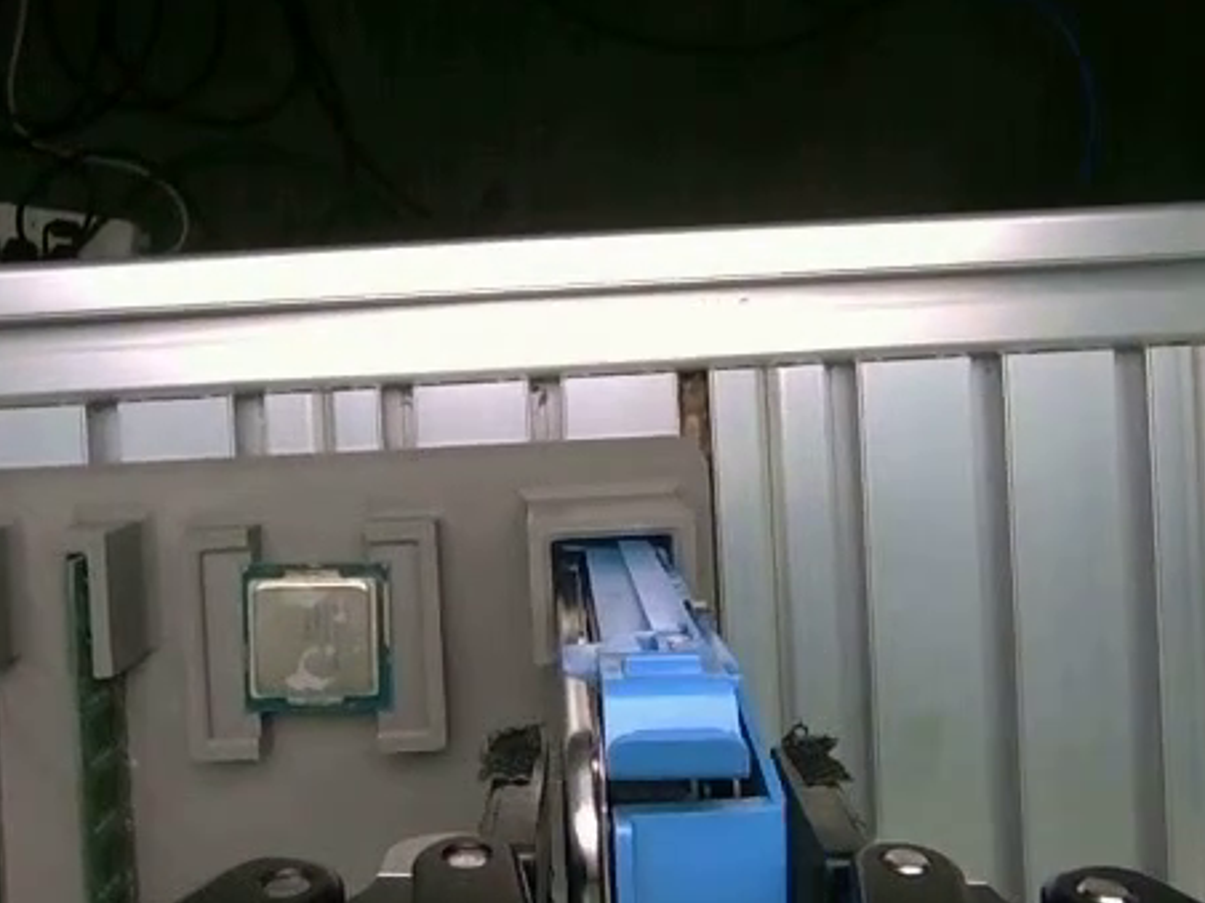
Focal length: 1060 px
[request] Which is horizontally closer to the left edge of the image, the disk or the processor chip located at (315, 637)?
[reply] The processor chip.
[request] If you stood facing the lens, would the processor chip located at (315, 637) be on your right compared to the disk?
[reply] Yes.
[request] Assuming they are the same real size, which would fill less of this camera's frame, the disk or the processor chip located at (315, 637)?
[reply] The processor chip.
